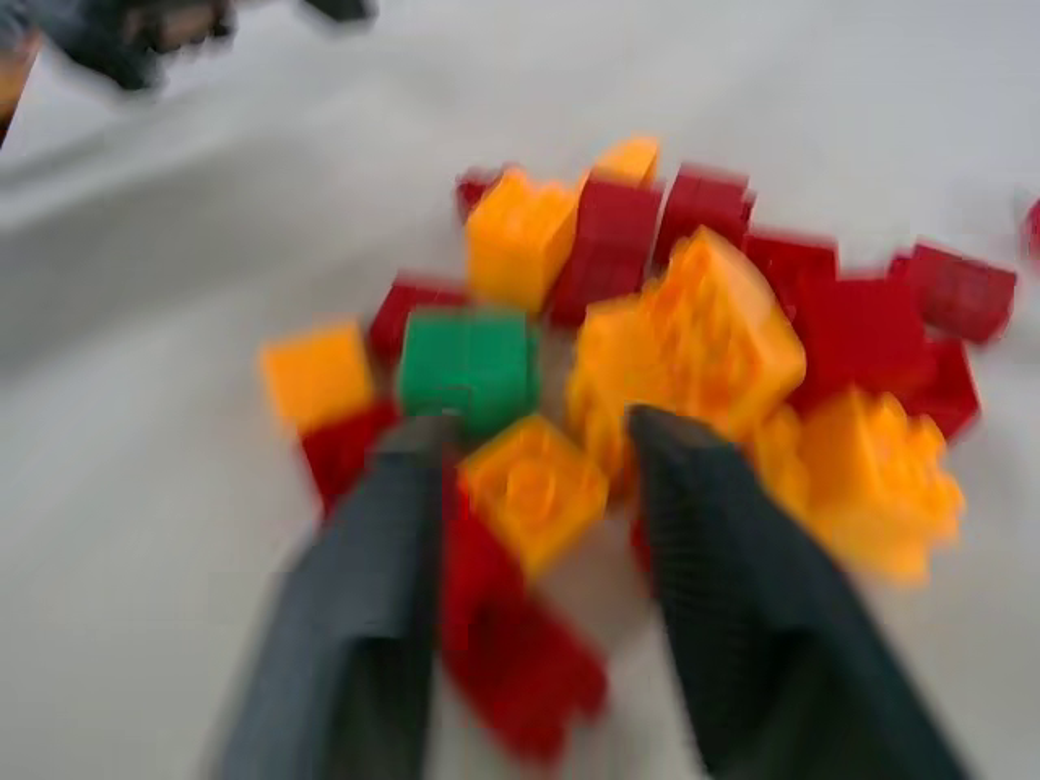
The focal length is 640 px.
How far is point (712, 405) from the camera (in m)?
0.148
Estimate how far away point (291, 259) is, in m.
0.241
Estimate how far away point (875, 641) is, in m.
0.062
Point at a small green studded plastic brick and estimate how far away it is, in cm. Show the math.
Location: (467, 361)
Opposite edges: (398, 373), (537, 373)
Apparent size = 537 - 398 = 139 px
True size: about 3.7 cm
Distance from the camera = focal length * true size / apparent size = 640 * 3.7 / 139 = 17.0 cm
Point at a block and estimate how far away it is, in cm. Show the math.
Location: (316, 372)
Opposite edges: (268, 394), (366, 363)
Apparent size = sqrt((366 - 268)^2 + (394 - 363)^2) = 103 px
True size: about 2.8 cm
Distance from the camera = focal length * true size / apparent size = 640 * 2.8 / 103 = 17.4 cm
